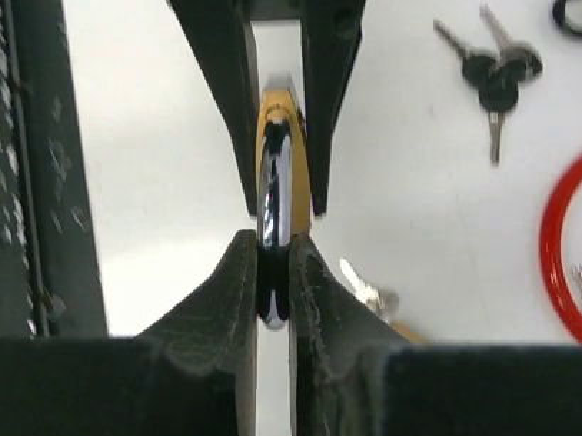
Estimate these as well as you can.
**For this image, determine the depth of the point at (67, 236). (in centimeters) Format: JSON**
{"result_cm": 37.4}

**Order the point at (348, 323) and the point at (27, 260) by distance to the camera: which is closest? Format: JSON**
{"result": "point at (348, 323)"}

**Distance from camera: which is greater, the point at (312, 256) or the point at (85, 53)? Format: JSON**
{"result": "point at (85, 53)"}

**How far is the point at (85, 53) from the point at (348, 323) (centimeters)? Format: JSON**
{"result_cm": 35.0}

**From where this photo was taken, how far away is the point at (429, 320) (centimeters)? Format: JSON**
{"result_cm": 36.4}

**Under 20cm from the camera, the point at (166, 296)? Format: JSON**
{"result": false}

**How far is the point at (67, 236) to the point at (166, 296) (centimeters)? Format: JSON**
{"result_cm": 8.2}

